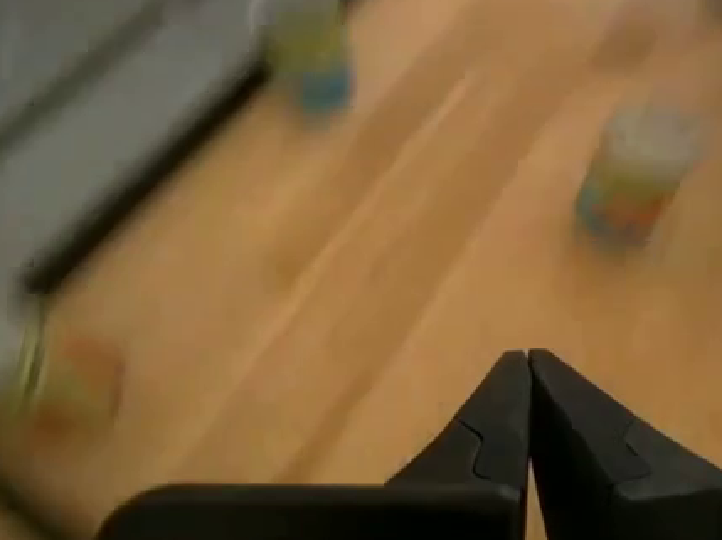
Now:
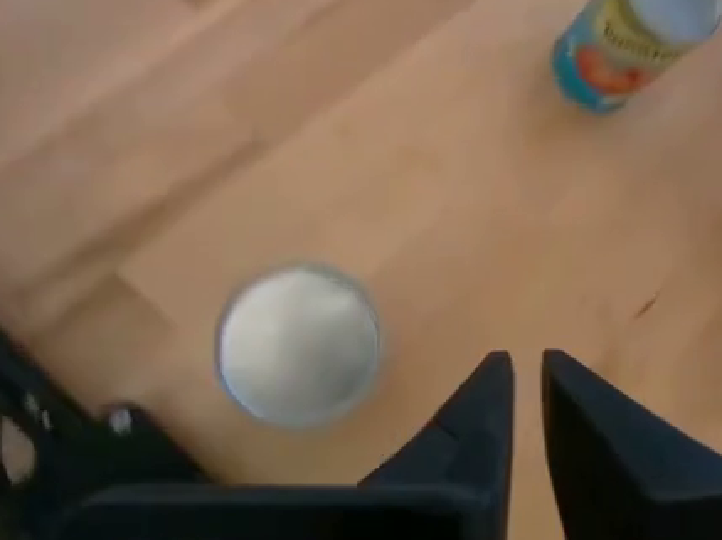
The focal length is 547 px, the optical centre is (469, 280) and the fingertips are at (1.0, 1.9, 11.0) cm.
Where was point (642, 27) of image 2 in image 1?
[639, 174]
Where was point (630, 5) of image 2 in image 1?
[622, 162]
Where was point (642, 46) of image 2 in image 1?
[646, 185]
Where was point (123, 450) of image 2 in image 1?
out of view
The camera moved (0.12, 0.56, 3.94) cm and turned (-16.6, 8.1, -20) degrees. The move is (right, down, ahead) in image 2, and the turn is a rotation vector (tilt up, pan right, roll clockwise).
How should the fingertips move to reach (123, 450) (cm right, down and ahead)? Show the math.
Same point in image 1: out of view, so can't triangulate
Depth by eye ~ 27.0 cm
Right of the camera ~ -17.3 cm
Down from the camera ~ 8.5 cm
From the fingertips = (right, down, depth) - fingertips = (-17.3, 8.5, 27.0) - (1.0, 1.9, 11.0) = (-18.3, 6.6, 16.0) cm
Between the fingers? no
